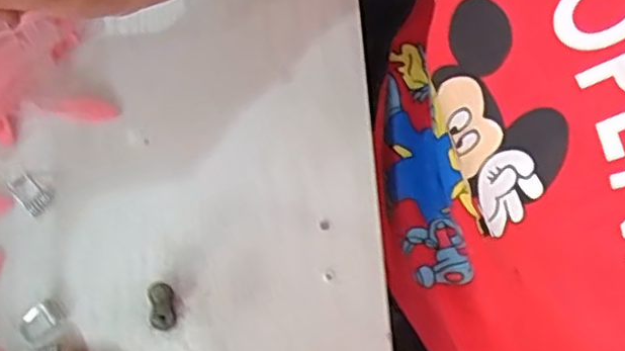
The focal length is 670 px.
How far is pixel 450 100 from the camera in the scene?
30.4cm

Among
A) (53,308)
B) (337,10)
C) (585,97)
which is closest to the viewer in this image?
(585,97)

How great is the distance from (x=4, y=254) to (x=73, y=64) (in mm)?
108

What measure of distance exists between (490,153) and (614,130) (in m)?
0.06

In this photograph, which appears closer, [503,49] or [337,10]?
[503,49]

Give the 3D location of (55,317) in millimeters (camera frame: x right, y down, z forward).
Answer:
(-131, 72, 339)

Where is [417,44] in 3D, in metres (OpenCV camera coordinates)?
(0.066, -0.083, 0.427)

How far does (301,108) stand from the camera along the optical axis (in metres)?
0.37

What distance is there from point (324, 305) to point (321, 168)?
0.07 metres

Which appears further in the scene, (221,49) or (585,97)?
(221,49)

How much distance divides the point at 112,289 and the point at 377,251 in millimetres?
138

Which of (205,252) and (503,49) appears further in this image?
(205,252)

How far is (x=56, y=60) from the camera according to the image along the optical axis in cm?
36.3

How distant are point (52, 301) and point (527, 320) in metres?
0.23

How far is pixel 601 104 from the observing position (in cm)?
24.2

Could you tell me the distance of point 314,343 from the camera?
1.092 ft

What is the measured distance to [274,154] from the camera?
0.36 m

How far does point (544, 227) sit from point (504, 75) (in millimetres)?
62

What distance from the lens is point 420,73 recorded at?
0.42 meters

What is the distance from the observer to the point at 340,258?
0.34 meters

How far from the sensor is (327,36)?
1.229ft

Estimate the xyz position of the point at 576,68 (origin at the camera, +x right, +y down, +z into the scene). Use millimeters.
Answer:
(95, -39, 245)

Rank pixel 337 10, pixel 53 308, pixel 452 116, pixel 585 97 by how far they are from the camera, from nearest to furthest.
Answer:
1. pixel 585 97
2. pixel 452 116
3. pixel 53 308
4. pixel 337 10
